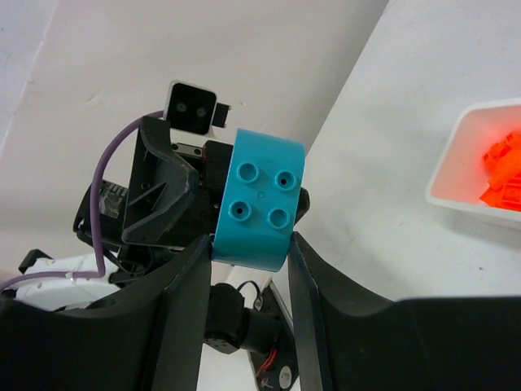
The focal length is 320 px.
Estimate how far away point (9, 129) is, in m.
0.600
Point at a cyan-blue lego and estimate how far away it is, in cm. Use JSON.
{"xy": [256, 223], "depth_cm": 13.0}
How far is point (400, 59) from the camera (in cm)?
52.7
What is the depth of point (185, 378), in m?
0.089
